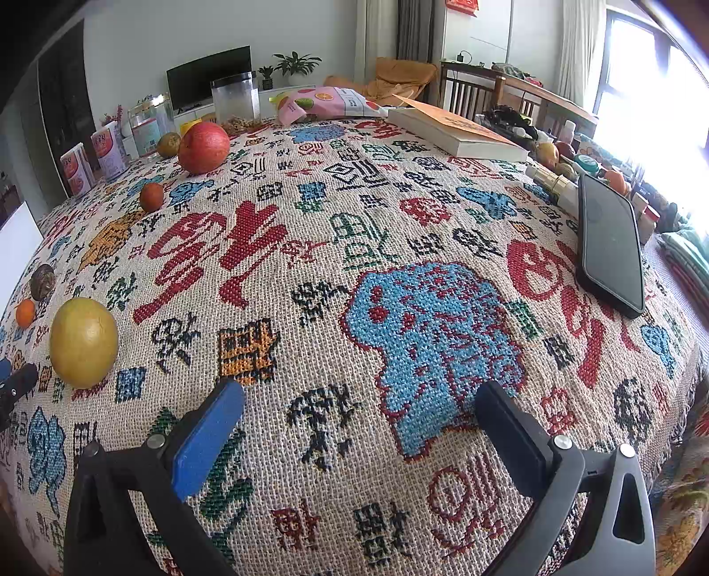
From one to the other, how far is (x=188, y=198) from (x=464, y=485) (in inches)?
12.49

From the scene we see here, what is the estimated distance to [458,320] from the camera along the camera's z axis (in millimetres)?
136

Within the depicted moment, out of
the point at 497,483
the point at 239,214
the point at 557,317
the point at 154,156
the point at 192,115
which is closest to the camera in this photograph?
the point at 497,483

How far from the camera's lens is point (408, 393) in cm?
11.1

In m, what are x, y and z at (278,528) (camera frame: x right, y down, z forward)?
(-0.030, 0.084, 0.073)

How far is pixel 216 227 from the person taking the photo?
18.8cm

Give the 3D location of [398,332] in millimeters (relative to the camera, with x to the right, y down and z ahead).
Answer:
(19, 13, 131)

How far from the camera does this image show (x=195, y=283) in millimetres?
151

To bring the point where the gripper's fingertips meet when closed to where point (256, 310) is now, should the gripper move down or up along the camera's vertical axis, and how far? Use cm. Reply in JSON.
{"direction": "up", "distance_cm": 3.4}

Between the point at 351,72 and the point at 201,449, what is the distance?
10.216 ft

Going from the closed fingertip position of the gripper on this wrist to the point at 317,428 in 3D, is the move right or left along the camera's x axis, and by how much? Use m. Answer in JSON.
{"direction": "left", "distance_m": 0.018}

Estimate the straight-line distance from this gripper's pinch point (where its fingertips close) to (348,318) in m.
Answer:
0.031

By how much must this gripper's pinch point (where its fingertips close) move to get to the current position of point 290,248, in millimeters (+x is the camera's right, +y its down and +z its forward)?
(-46, -73, 42)

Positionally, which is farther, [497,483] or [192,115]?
[192,115]

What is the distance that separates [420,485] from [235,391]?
0.082 meters

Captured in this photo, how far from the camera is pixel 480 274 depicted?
0.156m

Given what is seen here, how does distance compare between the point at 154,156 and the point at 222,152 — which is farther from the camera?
the point at 154,156

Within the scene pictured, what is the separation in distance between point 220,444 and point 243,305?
7.9 centimetres

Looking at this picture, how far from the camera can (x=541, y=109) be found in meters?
1.897

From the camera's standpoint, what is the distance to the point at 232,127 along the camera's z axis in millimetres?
373

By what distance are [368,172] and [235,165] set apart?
0.166m

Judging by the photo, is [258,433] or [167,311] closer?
[258,433]

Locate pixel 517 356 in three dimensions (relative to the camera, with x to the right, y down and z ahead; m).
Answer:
(0.081, 0.026, 0.121)

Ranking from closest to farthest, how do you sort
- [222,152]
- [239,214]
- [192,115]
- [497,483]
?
[497,483]
[239,214]
[222,152]
[192,115]

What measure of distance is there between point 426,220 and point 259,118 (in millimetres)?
416

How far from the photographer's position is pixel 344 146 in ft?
0.964

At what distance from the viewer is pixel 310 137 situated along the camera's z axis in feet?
1.088
